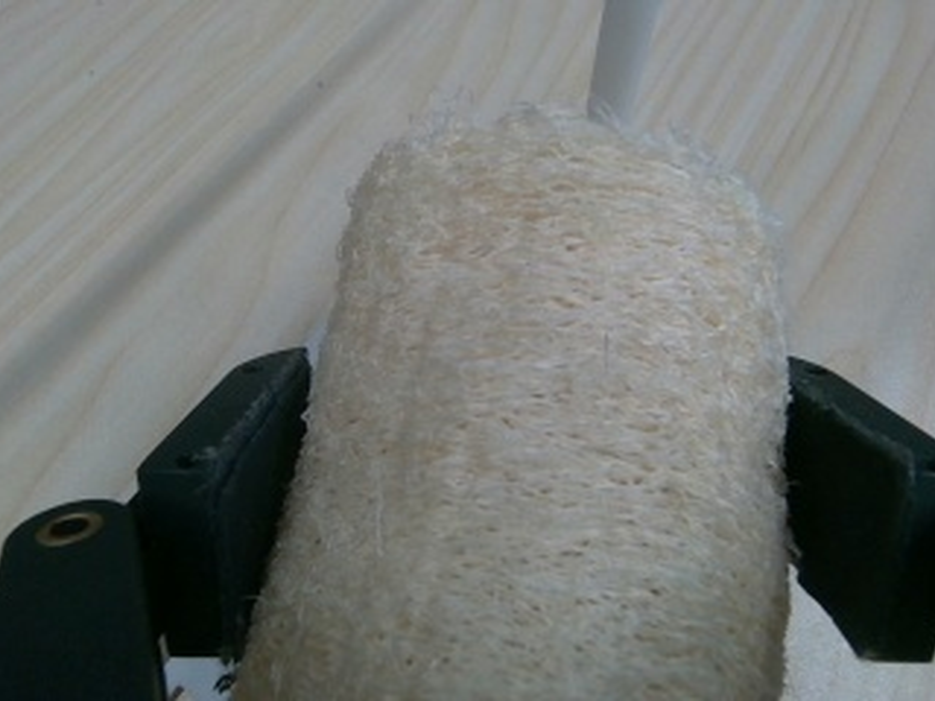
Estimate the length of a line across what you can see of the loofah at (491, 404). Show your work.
Real size ≈ 5.6 cm
Edges: (311, 404), (784, 404)
Size in the image = 784 − 311 = 473 px
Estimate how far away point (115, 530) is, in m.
0.06
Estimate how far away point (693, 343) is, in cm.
6.9
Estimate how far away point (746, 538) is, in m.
0.07
